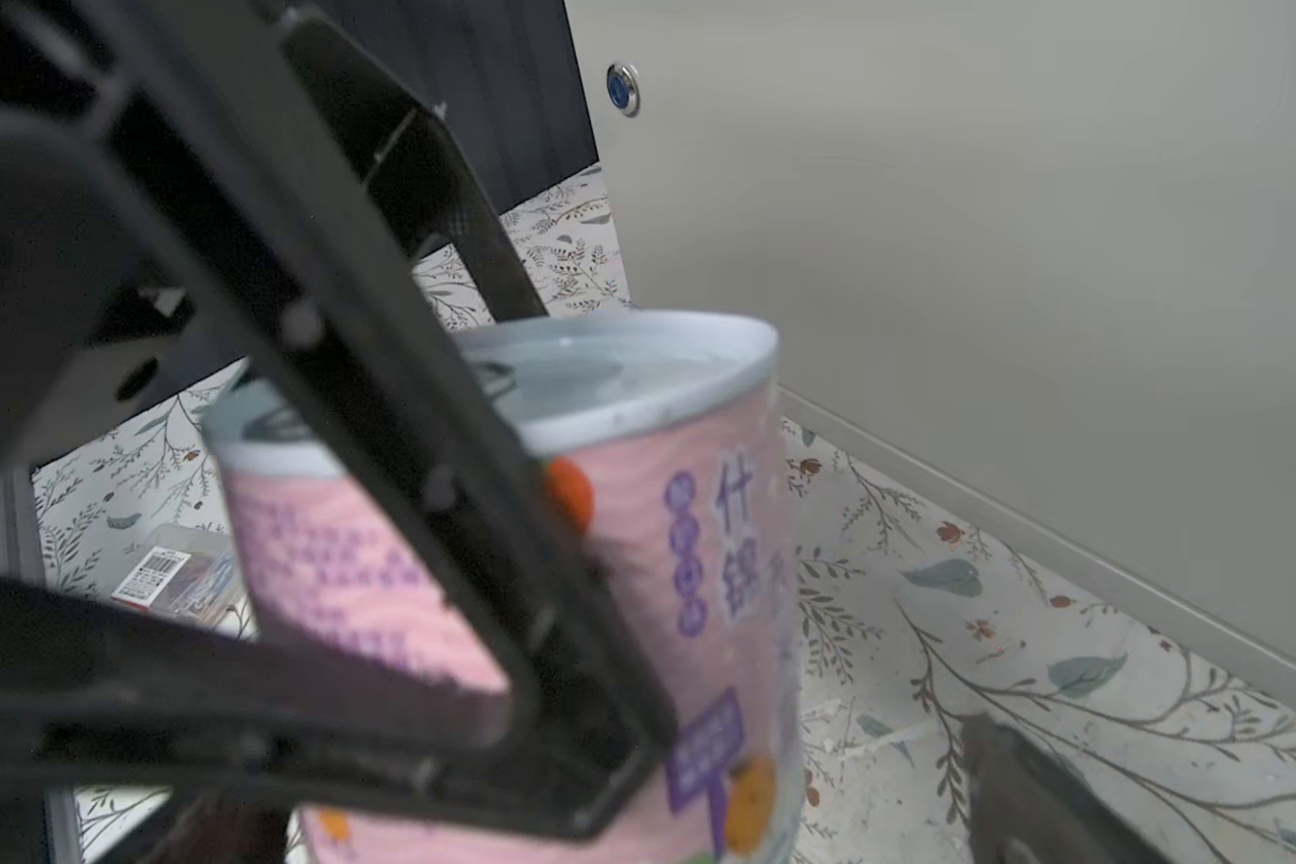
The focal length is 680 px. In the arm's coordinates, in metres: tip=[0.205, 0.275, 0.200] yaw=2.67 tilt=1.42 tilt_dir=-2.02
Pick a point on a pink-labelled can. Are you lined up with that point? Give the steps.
Pink-labelled can: at (697, 541)
Where the gripper would land if lowered vertically: (627, 763)
Error right in the image ≈ 0.015 m
Error up in the image ≈ 0.000 m
Image right, in the arm's axes = (cos(yaw), sin(yaw)) = (cos(2.67), sin(2.67)) = (-0.891, 0.454)
Image up, in the arm's axes = (-sin(yaw), cos(yaw)) = (-0.454, -0.891)
Move = error right * image right + error up * image up = 0.015 * (-0.891, 0.454) + 0.000 * (-0.454, -0.891) = (-0.013, 0.007) m
New position = tip + move = (0.205, 0.275) + (-0.013, 0.007) = (0.192, 0.282) m
Length of the move = sqrt((-0.013)^2 + 0.007^2) = 0.015 m
Lined up (within 0.02 m)? 0.015 < 0.02, so yes
